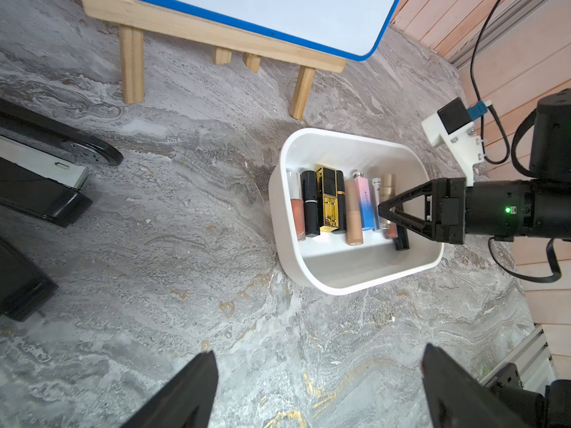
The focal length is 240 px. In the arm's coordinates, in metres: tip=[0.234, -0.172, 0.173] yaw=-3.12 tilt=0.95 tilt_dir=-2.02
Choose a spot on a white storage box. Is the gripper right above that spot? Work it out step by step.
White storage box: pixel (326, 265)
Spot straight below the gripper: (225, 332)
Gap right in the picture ≈ 0.112 m
Gap up in the picture ≈ 0.068 m
Picture right, in the arm's axes = (cos(yaw), sin(yaw)) = (cos(-3.12), sin(-3.12)) = (-1.000, -0.022)
Picture up, in the arm's axes = (-sin(yaw), cos(yaw)) = (0.022, -1.000)
Move = gap right × picture right + gap up × picture up = 0.112 × (-1.000, -0.022) + 0.068 × (0.022, -1.000) = (-0.111, -0.070) m
New position = tip + move = (0.234, -0.172) + (-0.111, -0.070) = (0.123, -0.242) m
Distance to move = √((-0.111)² + (-0.070)²) = 0.131 m
Lined up (within 0.02 m)? 0.131 ≥ 0.02, so no
